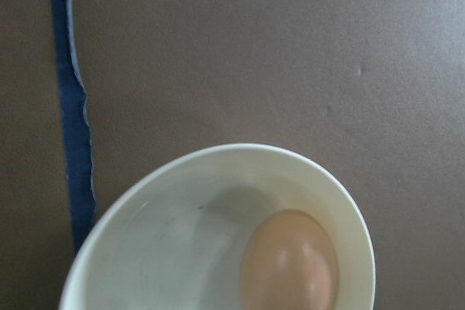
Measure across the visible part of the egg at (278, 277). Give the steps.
Physical span ≈ 4.2 cm
Opposite edges: (240, 277), (337, 277)
Span in the image = 337 - 240 = 97 px
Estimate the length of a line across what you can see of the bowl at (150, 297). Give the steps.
Physical span ≈ 11.1 cm
Opposite edges: (78, 254), (373, 254)
Span in the image = 373 - 78 = 295 px
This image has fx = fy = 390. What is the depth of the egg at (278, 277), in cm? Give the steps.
Depth = focal length × physical span / span in the image = 390 × 4.2 / 97 = 16.9 cm
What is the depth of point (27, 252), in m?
0.150
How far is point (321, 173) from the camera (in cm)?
15.2
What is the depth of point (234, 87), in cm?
18.0
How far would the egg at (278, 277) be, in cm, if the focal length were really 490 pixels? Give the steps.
Depth = focal length × physical span / span in the image = 490 × 4.2 / 97 = 21.2 cm
